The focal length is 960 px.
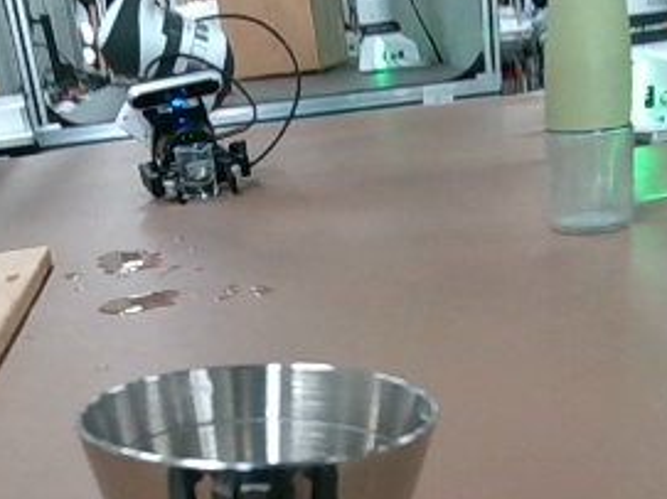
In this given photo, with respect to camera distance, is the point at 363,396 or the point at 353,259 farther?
the point at 353,259

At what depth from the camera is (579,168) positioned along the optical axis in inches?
31.16

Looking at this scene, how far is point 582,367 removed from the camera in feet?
1.67

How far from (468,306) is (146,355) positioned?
0.705 feet

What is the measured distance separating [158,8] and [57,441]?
93.4 cm

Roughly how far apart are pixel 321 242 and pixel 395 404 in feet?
2.42

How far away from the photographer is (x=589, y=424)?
439 millimetres

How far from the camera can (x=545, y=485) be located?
0.38 metres

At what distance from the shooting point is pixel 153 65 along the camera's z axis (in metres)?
1.29

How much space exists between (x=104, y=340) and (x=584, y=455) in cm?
36.5

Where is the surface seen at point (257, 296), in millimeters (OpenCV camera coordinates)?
(-57, 36, 719)

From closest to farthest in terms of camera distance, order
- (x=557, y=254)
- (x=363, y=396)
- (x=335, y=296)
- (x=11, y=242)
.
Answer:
(x=363, y=396)
(x=335, y=296)
(x=557, y=254)
(x=11, y=242)

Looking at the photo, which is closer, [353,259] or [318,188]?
[353,259]

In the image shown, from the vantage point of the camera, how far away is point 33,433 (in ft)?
1.64

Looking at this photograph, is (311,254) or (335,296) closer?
(335,296)

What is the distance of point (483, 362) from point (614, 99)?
1.087 feet

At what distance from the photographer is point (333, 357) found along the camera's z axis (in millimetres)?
568

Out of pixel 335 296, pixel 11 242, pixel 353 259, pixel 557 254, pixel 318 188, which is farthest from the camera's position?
pixel 318 188

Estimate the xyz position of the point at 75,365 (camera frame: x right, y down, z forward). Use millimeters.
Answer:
(-166, 75, 607)

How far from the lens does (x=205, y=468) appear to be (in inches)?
4.01

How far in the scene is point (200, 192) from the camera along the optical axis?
1.21m

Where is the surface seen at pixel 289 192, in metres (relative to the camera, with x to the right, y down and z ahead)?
(-0.053, -0.064, 1.161)

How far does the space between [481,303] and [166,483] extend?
0.55 meters
